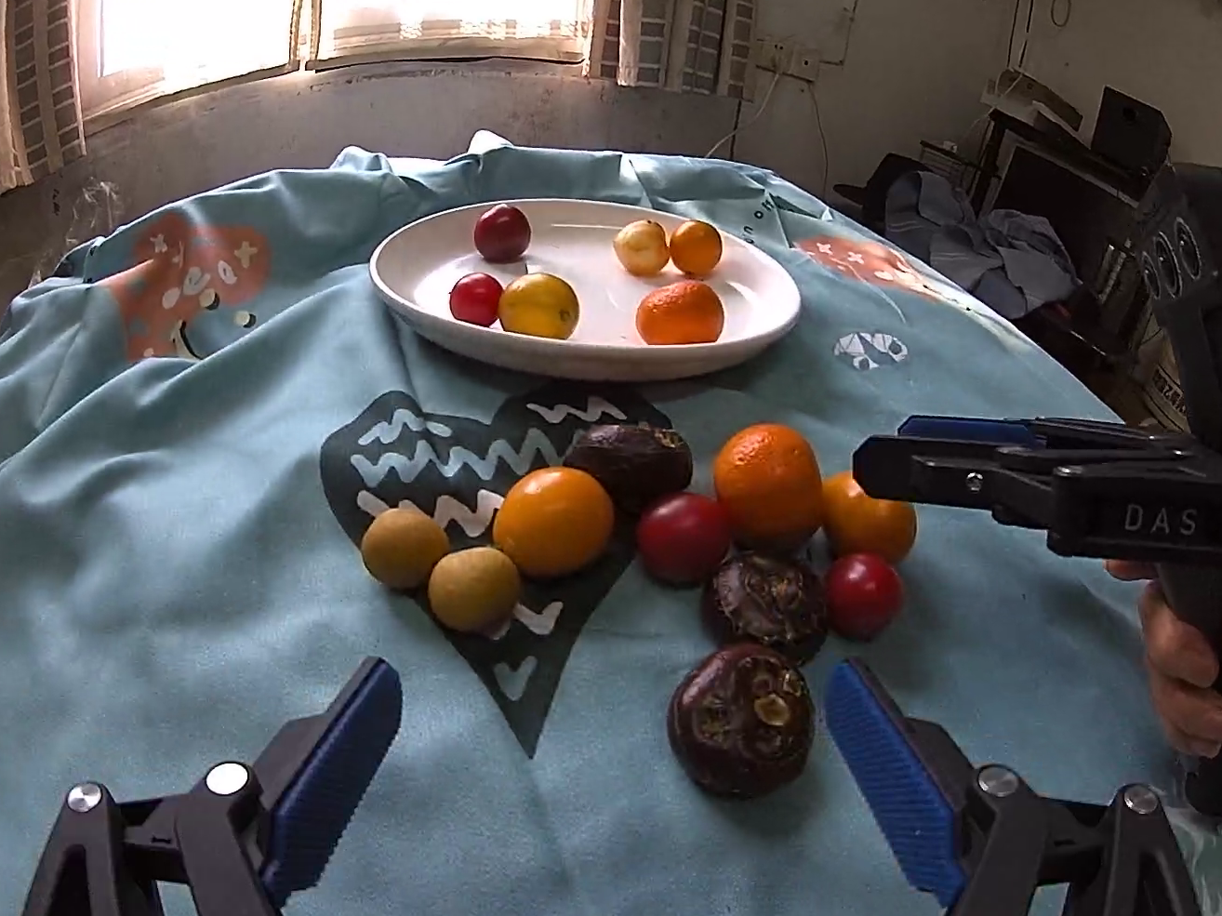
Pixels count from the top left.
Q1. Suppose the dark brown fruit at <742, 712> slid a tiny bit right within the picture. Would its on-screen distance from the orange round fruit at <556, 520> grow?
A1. yes

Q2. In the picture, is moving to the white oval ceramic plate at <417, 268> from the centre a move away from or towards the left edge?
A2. towards

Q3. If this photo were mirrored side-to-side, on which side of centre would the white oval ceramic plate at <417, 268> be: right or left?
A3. right

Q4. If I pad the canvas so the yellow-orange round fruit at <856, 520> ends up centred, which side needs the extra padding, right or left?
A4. right

